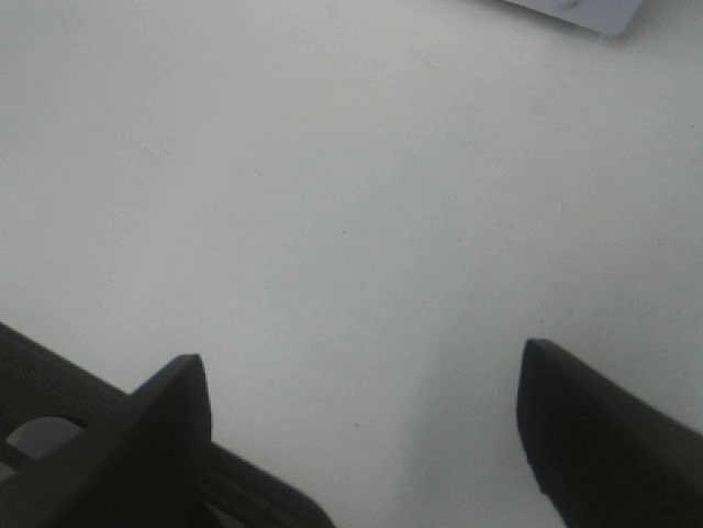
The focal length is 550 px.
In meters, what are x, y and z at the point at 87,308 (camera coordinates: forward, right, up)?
(0.327, -0.157, -0.039)

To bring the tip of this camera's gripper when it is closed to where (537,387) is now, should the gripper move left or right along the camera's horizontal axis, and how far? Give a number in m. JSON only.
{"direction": "right", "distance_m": 0.037}

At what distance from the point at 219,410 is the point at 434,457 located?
120mm

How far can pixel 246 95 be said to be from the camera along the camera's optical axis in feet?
1.159

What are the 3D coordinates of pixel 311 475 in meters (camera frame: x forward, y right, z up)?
(0.295, -0.022, -0.124)

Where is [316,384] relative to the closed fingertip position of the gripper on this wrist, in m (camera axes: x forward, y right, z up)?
(0.185, -0.020, -0.047)

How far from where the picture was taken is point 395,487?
0.944 ft

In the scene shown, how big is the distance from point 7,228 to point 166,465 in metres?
0.305

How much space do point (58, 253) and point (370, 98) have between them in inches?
8.45

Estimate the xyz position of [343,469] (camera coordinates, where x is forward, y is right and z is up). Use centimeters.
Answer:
(29.3, -0.5, -12.0)

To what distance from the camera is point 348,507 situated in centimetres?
28.8

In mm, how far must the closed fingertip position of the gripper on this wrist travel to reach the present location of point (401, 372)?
188

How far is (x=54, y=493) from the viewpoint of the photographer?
65 millimetres

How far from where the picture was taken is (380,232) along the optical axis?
323 mm

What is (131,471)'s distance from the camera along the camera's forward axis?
8.8cm

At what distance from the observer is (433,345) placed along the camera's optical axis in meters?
0.305

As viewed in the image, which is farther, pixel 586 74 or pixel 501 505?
pixel 586 74

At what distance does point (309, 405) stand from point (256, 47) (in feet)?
0.749

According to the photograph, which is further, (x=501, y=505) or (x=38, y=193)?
(x=38, y=193)

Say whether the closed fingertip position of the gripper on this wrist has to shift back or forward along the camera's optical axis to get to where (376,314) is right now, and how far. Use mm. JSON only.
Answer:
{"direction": "forward", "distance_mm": 191}

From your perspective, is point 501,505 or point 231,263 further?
point 231,263

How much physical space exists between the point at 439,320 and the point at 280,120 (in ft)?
0.518

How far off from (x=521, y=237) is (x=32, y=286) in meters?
0.292

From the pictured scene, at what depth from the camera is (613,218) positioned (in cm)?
31.7

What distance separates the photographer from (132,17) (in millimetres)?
381
